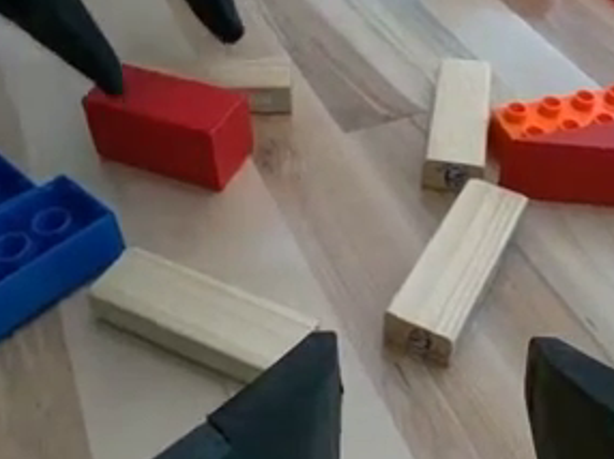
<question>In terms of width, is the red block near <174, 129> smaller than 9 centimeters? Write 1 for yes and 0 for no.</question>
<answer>1</answer>
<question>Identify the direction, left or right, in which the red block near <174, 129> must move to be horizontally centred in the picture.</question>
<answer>right</answer>
